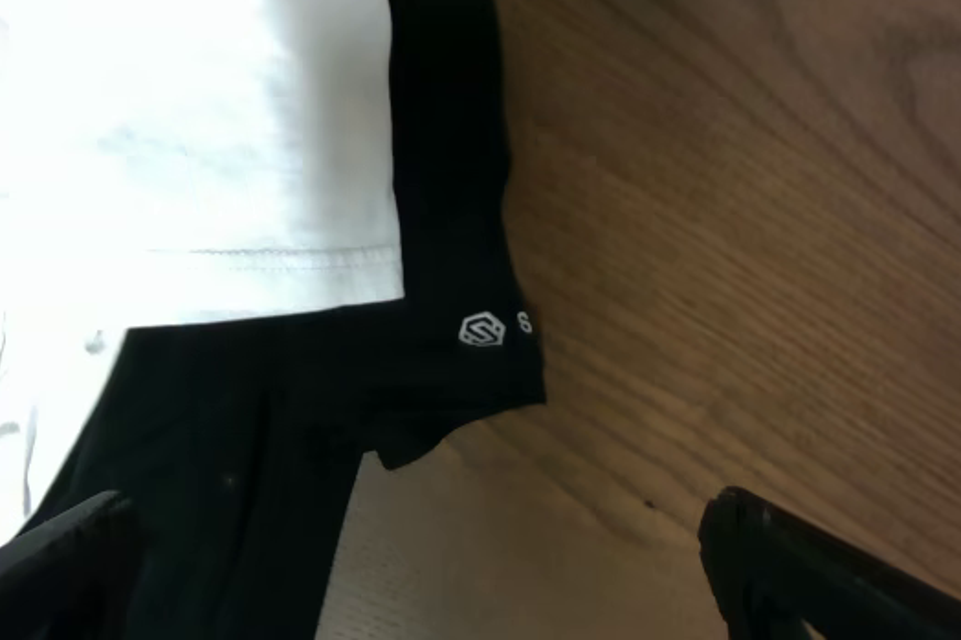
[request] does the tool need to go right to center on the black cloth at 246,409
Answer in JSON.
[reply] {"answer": false}
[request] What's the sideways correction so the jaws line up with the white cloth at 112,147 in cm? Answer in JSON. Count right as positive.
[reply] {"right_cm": -10.7}
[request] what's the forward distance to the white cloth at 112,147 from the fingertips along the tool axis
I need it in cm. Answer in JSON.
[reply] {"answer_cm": 13.7}
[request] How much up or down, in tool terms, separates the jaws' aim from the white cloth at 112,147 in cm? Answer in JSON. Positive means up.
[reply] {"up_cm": 3.3}
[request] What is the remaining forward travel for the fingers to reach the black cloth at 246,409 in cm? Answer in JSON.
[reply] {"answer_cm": 11.5}
